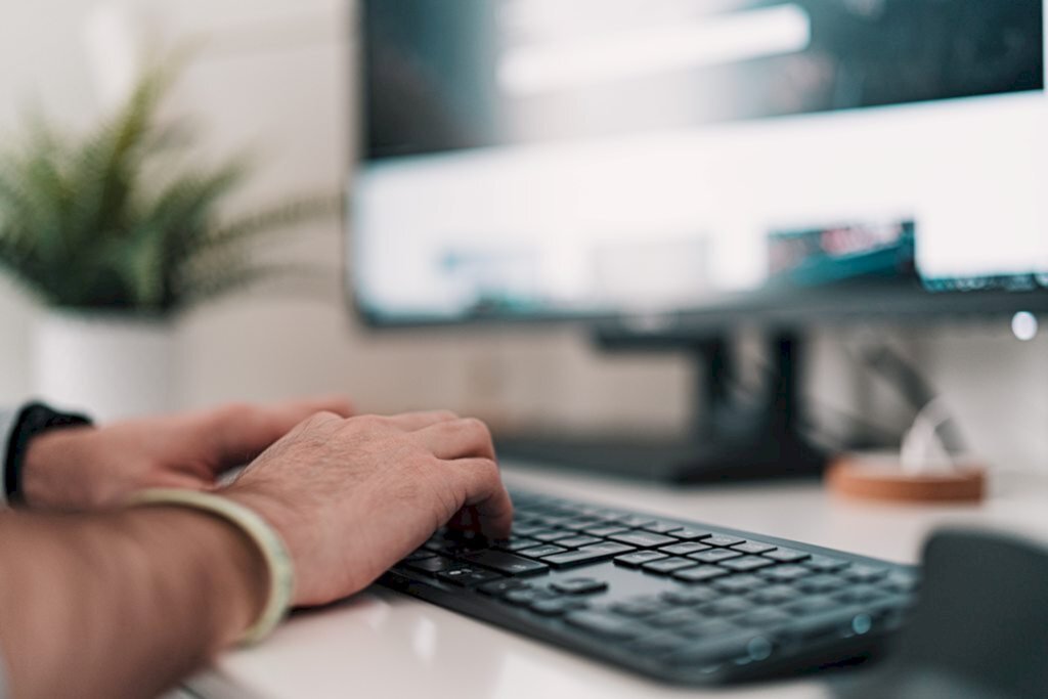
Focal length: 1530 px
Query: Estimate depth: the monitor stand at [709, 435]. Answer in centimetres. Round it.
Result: Depth: 121 cm.
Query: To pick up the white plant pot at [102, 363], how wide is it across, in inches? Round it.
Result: Somewhere near 5 in.
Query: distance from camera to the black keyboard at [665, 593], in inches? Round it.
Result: Its depth is about 27 in.
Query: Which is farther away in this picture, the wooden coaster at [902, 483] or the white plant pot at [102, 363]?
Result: The white plant pot is more distant.
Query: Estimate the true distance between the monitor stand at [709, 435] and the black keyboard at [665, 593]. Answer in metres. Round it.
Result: About 0.54 m, straight-line.
